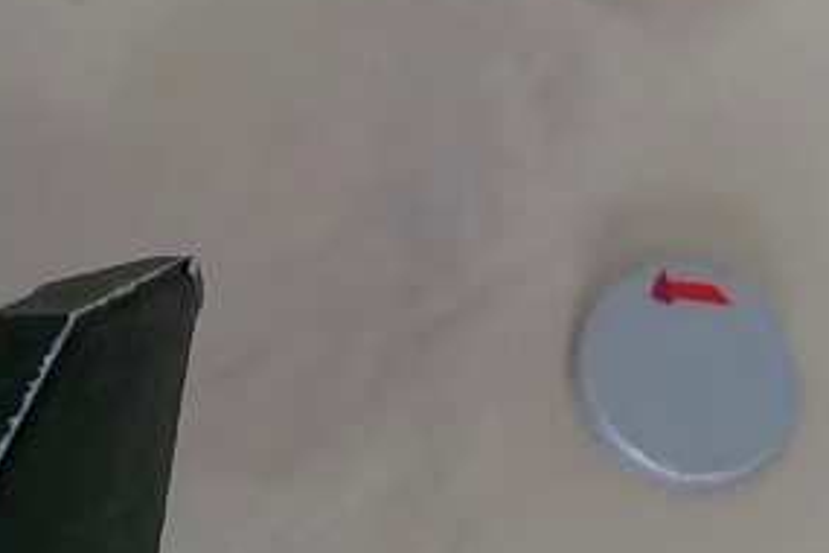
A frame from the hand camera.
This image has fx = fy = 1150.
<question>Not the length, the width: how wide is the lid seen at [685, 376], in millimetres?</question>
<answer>roughly 50 mm</answer>
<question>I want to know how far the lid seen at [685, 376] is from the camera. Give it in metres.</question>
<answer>0.25 m, roughly.</answer>
